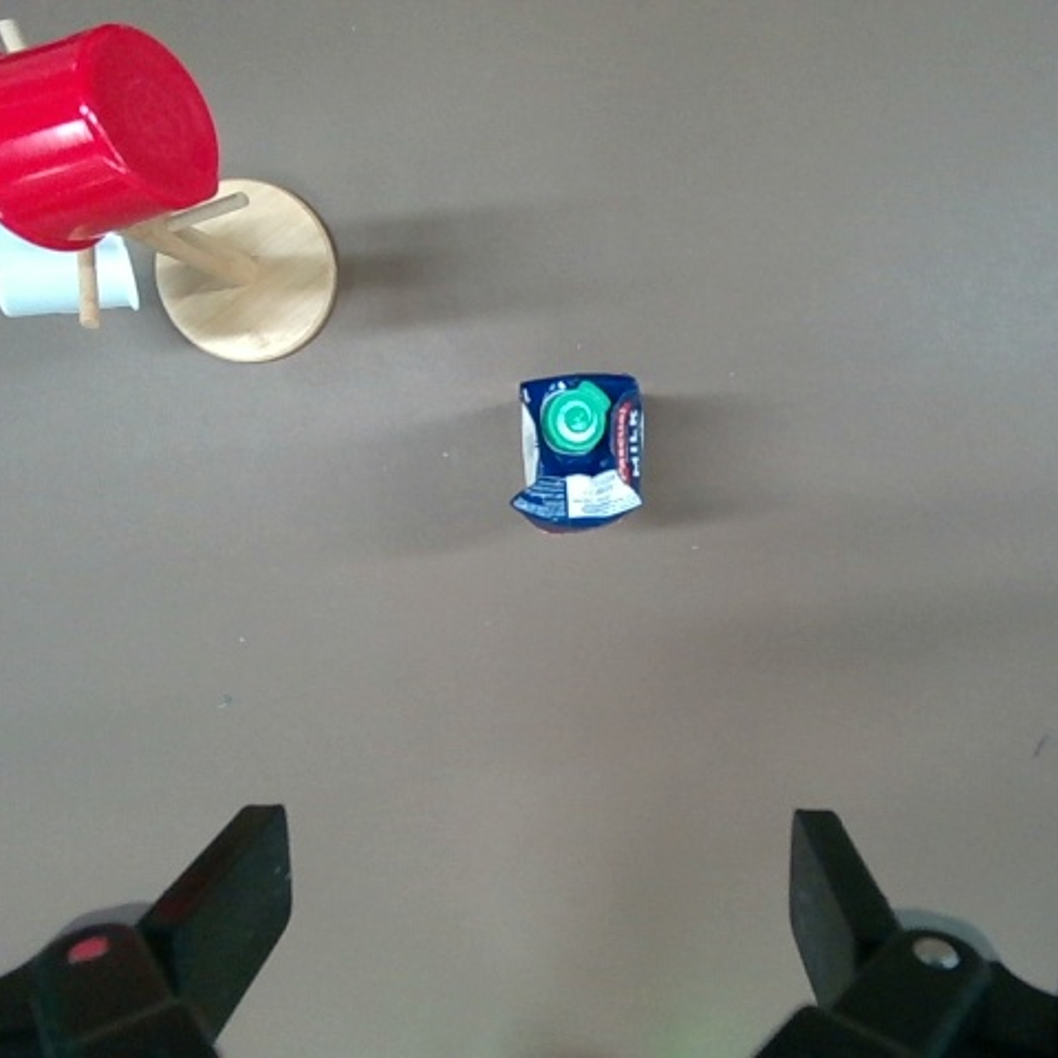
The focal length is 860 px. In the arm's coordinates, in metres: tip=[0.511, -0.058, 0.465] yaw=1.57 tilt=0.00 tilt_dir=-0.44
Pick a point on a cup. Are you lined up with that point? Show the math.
Cup: at (36, 281)
Where the gripper would land: (580, 565)
Error right in the image ≈ -0.277 m
Error up in the image ≈ 0.178 m
Image right, in the arm's axes = (cos(yaw), sin(yaw)) = (cos(1.57), sin(1.57)) = (0.001, 1.000)
Image up, in the arm's axes = (-sin(yaw), cos(yaw)) = (-1.000, 0.001)
Move = error right × image right + error up × image up = -0.277 × (0.001, 1.000) + 0.178 × (-1.000, 0.001) = (-0.178, -0.277) m
Goal = tip + move = (0.511, -0.058) + (-0.178, -0.277) = (0.333, -0.335) m
Length of the move = √((-0.178)² + (-0.277)²) = 0.329 m
Lined up (within 0.02 m)? 0.329 ≥ 0.02, so no
